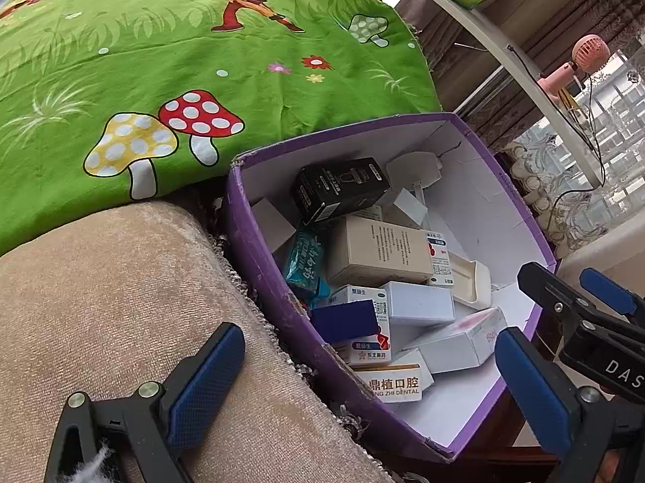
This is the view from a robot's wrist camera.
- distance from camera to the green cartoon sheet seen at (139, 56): 16.5cm
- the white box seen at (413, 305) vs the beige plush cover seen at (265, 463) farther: the white box
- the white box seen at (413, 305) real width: 4.1cm
